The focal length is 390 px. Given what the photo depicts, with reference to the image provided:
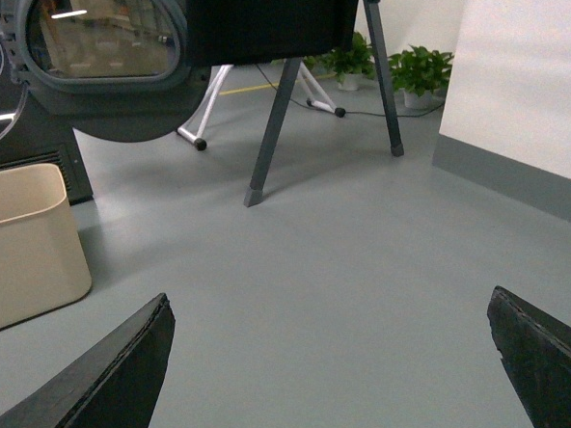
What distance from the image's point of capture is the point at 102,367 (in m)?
0.072

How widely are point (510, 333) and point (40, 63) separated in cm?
112.2

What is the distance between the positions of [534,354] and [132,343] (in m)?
0.085

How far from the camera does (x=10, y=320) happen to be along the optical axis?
0.789 metres

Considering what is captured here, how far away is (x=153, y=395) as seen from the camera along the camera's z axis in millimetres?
89

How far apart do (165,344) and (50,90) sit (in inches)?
42.47

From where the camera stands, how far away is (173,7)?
0.873 m

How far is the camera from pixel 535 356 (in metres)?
0.081

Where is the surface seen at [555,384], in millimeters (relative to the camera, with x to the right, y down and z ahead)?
(55, 35, 77)

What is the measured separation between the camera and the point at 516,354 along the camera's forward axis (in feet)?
0.286

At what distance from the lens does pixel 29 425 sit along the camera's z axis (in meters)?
0.060

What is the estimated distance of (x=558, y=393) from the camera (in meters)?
0.076

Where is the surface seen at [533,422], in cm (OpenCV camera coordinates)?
(5.5, 4.6, 8.3)

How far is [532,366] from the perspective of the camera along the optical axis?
82 mm

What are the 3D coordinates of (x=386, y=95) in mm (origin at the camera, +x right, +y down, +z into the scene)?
(367, -430, 1389)
